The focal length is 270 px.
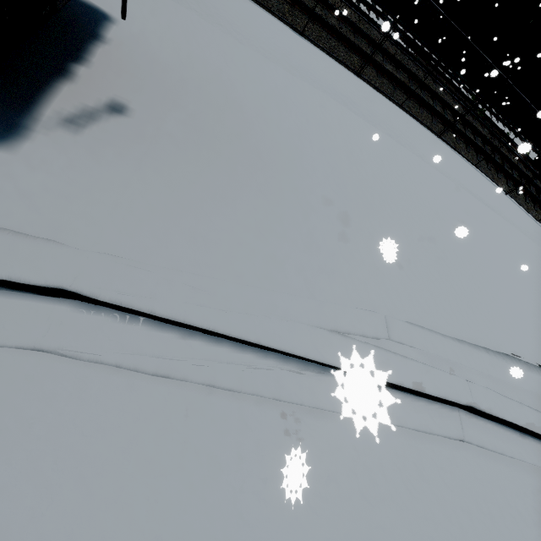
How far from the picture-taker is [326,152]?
186 inches

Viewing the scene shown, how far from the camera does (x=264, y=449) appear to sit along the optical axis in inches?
94.0

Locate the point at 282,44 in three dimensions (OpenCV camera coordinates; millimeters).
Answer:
(290, -5352, 6402)

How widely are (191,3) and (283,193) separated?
465cm

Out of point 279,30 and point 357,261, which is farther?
point 279,30

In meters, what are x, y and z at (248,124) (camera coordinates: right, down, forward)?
(-0.33, -2.15, 3.99)

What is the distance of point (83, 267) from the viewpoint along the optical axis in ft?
6.75

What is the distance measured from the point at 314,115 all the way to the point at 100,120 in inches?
150

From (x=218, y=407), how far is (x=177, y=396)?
0.36m

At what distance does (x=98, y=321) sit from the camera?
214 centimetres

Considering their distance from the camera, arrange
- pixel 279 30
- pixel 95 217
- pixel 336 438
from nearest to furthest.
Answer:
pixel 95 217 → pixel 336 438 → pixel 279 30

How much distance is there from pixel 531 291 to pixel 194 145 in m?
8.29

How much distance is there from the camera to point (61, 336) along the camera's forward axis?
1.99 meters

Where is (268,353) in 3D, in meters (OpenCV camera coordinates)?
(-0.02, 0.83, 2.70)

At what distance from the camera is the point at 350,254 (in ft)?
12.3

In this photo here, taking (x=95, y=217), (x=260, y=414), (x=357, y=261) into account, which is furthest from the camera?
(x=357, y=261)

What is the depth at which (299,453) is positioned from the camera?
1002 mm

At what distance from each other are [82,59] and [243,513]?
4.72m

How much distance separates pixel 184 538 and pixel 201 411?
78cm

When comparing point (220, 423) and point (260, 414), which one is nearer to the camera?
point (220, 423)

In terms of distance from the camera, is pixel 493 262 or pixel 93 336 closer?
pixel 93 336

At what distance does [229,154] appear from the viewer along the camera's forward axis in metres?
3.49

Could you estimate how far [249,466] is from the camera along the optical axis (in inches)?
89.1
